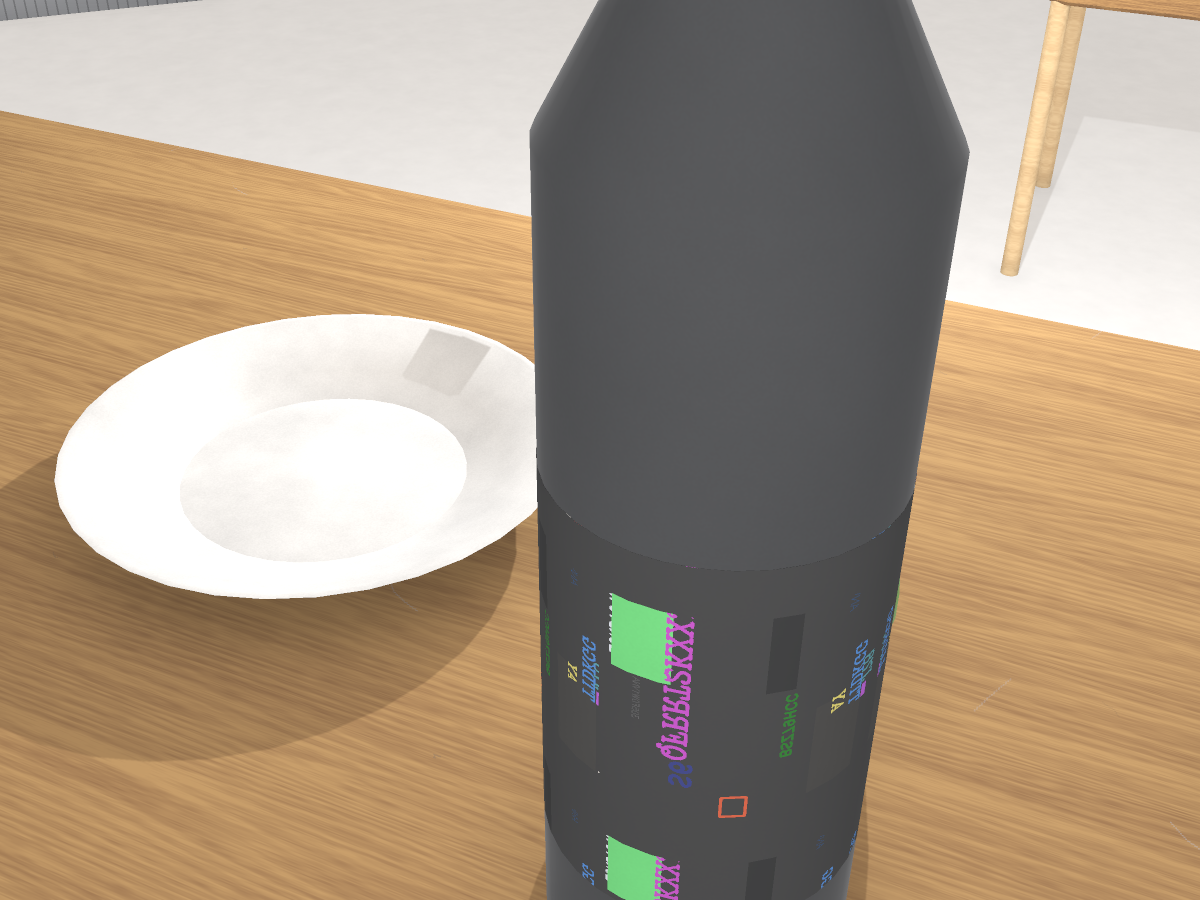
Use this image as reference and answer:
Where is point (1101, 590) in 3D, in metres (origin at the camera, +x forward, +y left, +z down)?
(0.524, -0.190, 0.053)

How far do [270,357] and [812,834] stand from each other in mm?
380

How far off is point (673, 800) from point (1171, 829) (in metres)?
0.192

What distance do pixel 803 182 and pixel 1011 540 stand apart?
0.342 m

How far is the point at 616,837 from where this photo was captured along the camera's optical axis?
344 millimetres

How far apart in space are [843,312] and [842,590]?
7.0cm

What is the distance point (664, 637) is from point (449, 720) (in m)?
0.184

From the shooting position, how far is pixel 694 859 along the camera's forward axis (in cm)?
33.8

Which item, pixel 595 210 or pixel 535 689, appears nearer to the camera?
pixel 595 210

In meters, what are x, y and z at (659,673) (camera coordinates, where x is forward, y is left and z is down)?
(0.307, -0.013, 0.049)

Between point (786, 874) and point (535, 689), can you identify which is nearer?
point (786, 874)

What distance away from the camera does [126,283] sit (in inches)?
28.55

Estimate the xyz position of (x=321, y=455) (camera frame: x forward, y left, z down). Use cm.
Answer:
(58.7, 11.8, 0.2)

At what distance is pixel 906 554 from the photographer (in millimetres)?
541

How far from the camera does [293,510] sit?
0.555 m

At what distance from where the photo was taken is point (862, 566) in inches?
11.74

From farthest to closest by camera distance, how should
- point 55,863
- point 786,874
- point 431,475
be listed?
point 431,475
point 55,863
point 786,874

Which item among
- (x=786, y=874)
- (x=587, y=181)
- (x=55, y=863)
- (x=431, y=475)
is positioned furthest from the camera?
(x=431, y=475)

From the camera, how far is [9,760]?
44.9cm

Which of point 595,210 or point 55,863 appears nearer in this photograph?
point 595,210

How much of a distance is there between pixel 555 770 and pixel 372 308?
394 millimetres

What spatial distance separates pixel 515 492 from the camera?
1.790 ft

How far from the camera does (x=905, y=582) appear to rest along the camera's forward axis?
52.7cm
